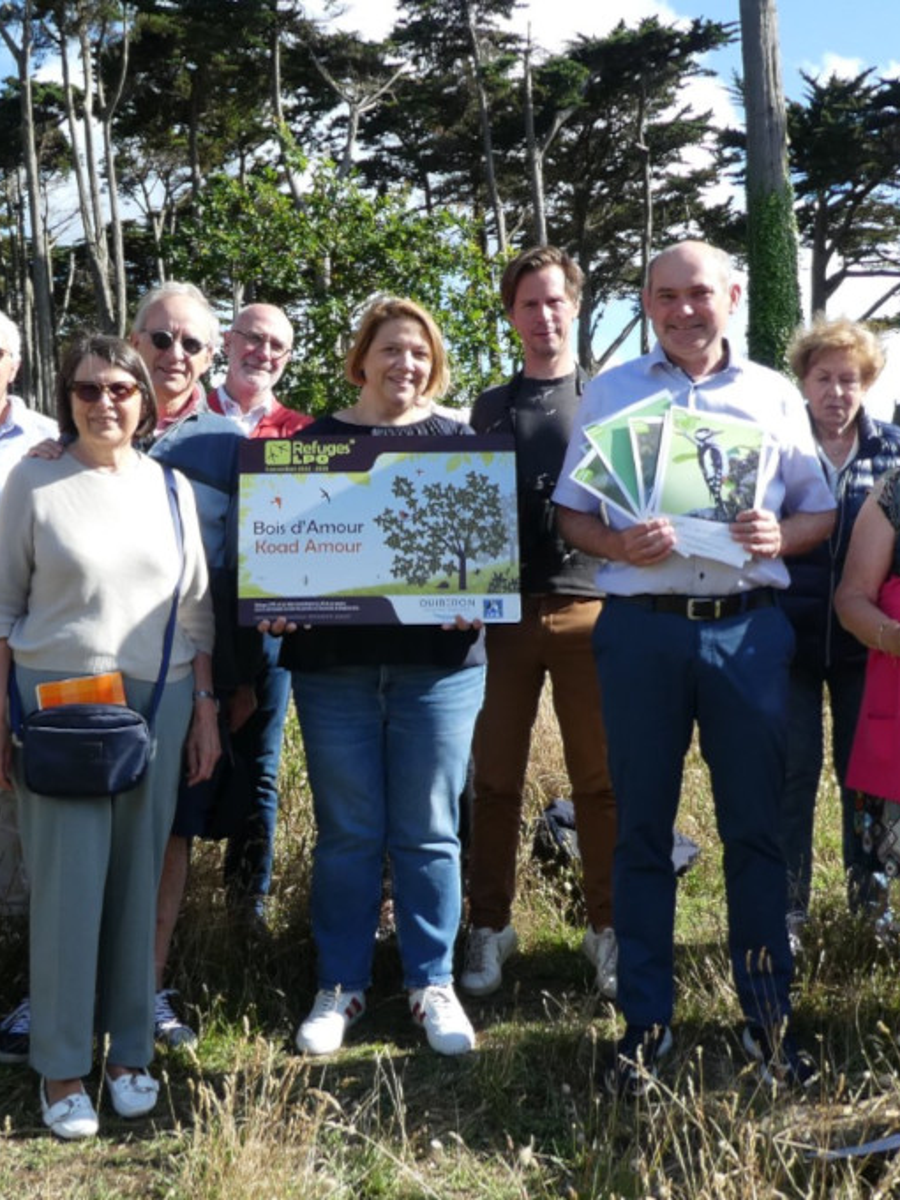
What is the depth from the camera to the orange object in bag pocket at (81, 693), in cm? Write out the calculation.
Opposite edges: (36, 693), (124, 688)
True size parallel to the image plane ≈ 23.7 cm
Apparent size = √((124 - 36)² + (693 - 688)²) = 88 px
Focal length ≈ 1470 px
Distance from the camera = focal length × true size / apparent size = 1470 × 23.7 / 88 = 395.9 cm
